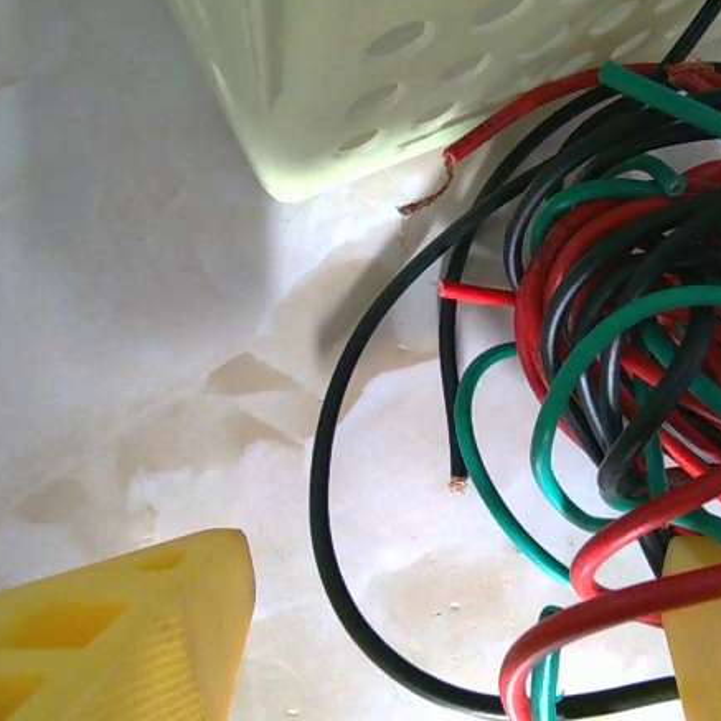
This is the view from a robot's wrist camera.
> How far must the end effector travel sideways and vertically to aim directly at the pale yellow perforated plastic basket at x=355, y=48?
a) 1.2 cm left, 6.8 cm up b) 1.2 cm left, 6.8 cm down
a
